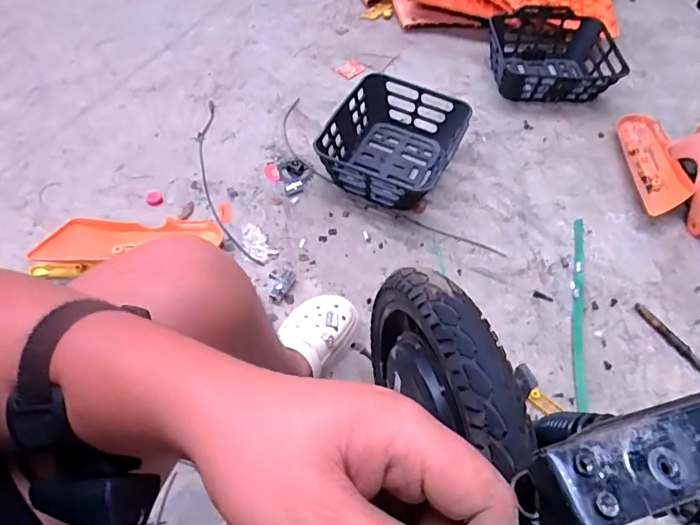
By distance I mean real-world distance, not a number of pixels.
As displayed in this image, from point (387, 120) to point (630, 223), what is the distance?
63.7 centimetres

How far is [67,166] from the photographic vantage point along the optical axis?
44.57 inches

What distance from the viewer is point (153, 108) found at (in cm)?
122.4

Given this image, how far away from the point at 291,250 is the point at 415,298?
52.3cm

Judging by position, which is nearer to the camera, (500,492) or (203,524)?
(500,492)

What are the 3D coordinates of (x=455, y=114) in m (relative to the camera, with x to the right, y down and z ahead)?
(0.258, -0.361, 1.222)

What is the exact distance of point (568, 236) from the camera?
1.14 m

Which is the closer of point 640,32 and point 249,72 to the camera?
point 249,72

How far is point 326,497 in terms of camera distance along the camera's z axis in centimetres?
16.1

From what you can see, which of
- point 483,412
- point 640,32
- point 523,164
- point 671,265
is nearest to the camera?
point 483,412

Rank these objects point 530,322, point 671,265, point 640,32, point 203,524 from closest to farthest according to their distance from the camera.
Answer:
point 203,524, point 530,322, point 671,265, point 640,32

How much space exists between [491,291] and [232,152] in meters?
0.69

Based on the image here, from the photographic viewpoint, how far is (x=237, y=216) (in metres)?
1.08

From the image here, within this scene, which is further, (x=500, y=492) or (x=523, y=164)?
(x=523, y=164)

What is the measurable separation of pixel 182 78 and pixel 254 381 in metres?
1.27

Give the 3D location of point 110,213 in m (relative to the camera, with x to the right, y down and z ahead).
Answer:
(-0.506, -0.103, 1.055)

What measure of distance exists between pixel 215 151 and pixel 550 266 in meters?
0.82

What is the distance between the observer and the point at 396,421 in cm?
17.5

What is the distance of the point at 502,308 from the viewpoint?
1.01 meters

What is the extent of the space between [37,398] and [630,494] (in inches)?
10.64

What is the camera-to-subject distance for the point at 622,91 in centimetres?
150.4

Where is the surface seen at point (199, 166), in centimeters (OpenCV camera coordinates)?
(-34.6, -22.0, 114.8)

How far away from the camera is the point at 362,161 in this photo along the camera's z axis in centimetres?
120.6
